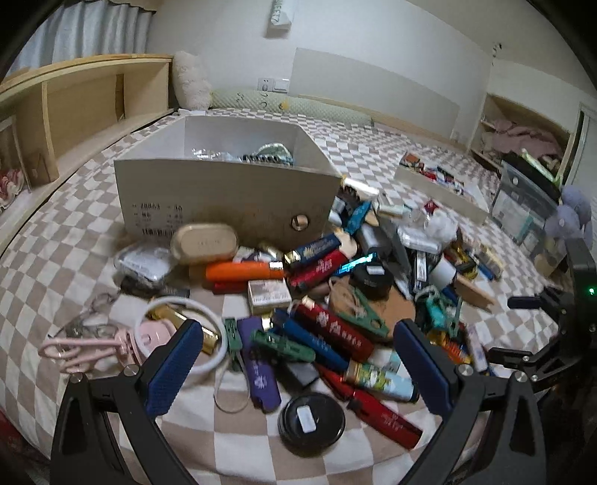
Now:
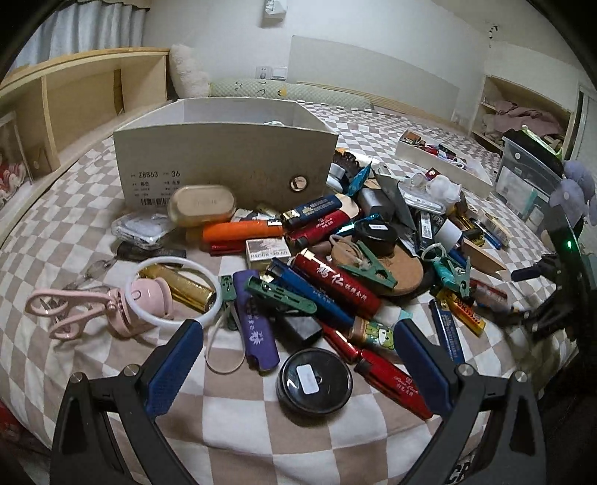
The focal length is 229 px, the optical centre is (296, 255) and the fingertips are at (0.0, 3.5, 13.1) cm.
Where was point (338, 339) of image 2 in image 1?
[334, 379]
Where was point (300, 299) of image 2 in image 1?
[300, 348]
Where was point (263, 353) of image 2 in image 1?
[266, 395]
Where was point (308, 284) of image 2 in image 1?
[307, 332]
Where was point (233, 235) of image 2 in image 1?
[235, 276]
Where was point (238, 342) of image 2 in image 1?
[243, 384]
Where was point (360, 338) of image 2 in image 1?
[353, 381]
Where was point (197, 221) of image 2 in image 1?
[200, 261]
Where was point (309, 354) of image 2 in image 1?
[308, 397]
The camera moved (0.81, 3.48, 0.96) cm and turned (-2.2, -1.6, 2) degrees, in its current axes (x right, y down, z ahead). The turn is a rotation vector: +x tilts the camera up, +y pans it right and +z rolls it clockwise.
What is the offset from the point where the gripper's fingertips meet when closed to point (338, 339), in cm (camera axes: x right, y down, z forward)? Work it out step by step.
Match in image 1: (334, 379)
Lens distortion: too large to triangulate
Depth by eye ~ 16.7 cm
Right of the camera ~ 3.3 cm
Down from the camera ~ 6.5 cm
Offset = (right, down, depth) - fingertips = (3.3, 6.5, 16.7) - (0.0, 3.5, 13.1) = (3.3, 3.0, 3.6) cm
Between the fingers? no
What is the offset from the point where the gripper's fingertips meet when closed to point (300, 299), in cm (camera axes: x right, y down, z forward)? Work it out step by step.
Match in image 1: (300, 348)
Lens distortion: too large to triangulate
Depth by eye ~ 16.2 cm
Right of the camera = (x - centre x) * depth / focal length = (300 - 296) * 16.2 / 229 = 0.3 cm
Down from the camera = (y - centre y) * depth / focal length = (299 - 255) * 16.2 / 229 = 3.1 cm
Offset = (right, down, depth) - fingertips = (0.3, 3.1, 16.2) - (0.0, 3.5, 13.1) = (0.3, -0.4, 3.1) cm
Between the fingers? no
